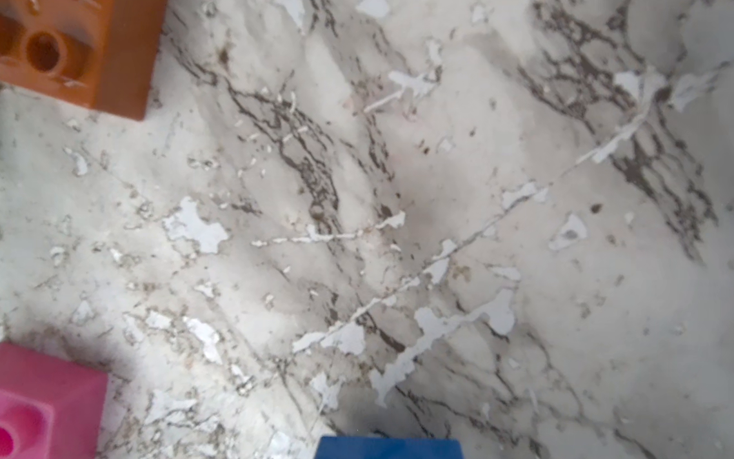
Along the camera's viewing axis, the surface at <10, 392> is 0.101 metres out.
Between the surface at <483, 21> and the surface at <512, 384>, the distance is 0.084 metres.
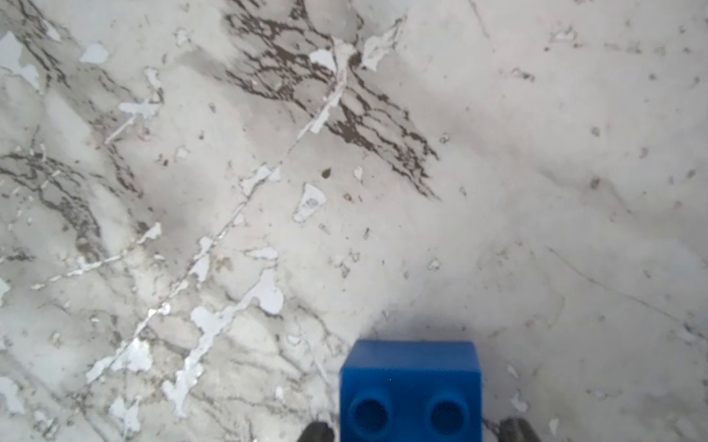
Along the camera's viewing axis, the surface at <623, 145> is 0.108 metres out.
Between the surface at <499, 5> and the surface at <499, 104>, the distance is 0.024 metres.
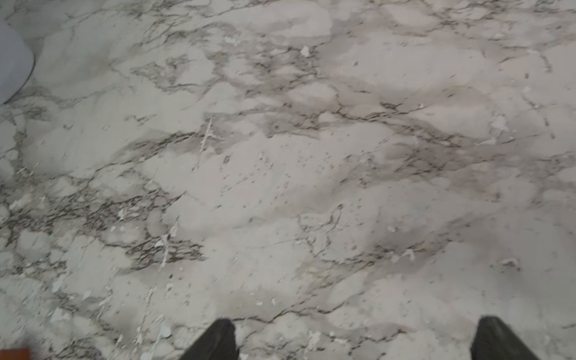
Along the camera's viewing axis, the surface at <219, 23> is 0.362 metres out.
Between the surface at <335, 231> and the surface at <502, 17>, the distance is 0.215 metres.
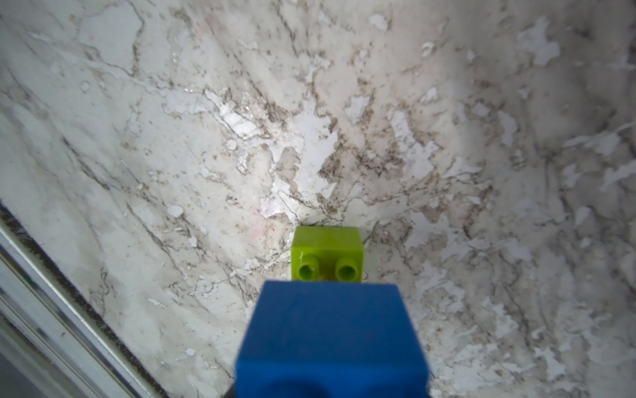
Along the camera's viewing axis, the surface at <341, 228> is 0.111 metres out.
Between the surface at <106, 193> and the surface at <322, 86>, the distance is 0.127 metres.
